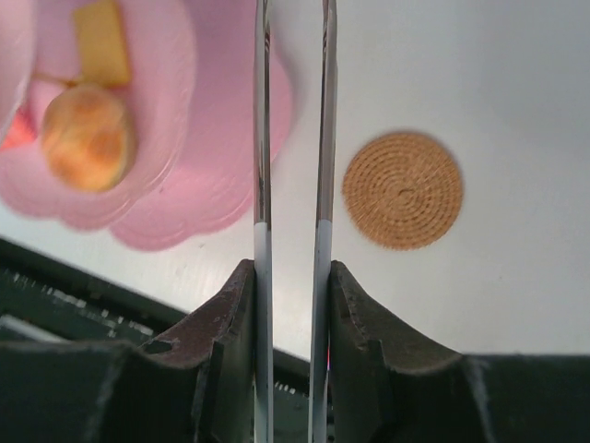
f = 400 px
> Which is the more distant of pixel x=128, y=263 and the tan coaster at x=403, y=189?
pixel x=128, y=263
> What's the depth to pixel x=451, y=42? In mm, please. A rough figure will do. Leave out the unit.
324
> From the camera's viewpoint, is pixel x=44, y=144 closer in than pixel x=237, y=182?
Yes.
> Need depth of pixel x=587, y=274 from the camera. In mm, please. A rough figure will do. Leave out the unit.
317
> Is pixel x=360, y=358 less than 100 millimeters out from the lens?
Yes.
